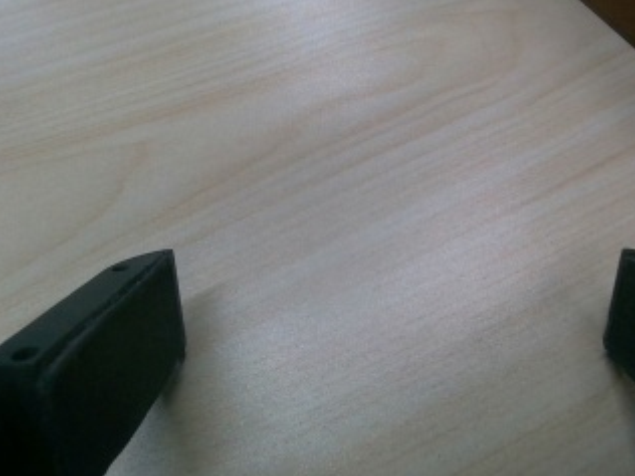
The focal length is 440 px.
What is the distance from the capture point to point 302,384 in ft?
0.31

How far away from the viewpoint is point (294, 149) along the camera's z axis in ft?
0.40

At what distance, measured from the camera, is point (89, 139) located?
0.422 feet

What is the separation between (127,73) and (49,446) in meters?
0.12

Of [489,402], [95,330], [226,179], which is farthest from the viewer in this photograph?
[226,179]

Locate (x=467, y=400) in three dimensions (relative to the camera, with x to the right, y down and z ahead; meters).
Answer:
(0.032, 0.035, 0.091)

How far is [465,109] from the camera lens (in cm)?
12.5

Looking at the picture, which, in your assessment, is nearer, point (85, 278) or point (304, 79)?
point (85, 278)

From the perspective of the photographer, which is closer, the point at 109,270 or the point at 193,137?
the point at 109,270

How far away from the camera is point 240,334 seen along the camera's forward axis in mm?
101

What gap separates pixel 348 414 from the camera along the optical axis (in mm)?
92

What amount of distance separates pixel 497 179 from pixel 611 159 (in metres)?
0.03

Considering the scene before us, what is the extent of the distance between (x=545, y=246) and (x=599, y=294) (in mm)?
16

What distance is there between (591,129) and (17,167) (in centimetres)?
16.3

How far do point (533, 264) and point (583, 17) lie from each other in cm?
9.7

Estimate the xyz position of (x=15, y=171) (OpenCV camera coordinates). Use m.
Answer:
(-0.083, -0.018, 0.125)

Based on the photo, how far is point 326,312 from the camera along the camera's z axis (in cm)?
10.2

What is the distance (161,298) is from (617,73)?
14.5 cm

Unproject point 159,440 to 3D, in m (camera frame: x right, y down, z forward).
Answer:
(-0.033, 0.043, 0.093)

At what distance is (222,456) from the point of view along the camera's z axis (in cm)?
9.1

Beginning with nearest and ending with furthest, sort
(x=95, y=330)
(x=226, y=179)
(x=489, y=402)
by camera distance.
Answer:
(x=95, y=330)
(x=489, y=402)
(x=226, y=179)

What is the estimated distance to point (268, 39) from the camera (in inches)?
5.62

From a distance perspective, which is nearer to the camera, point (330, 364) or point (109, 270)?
point (109, 270)
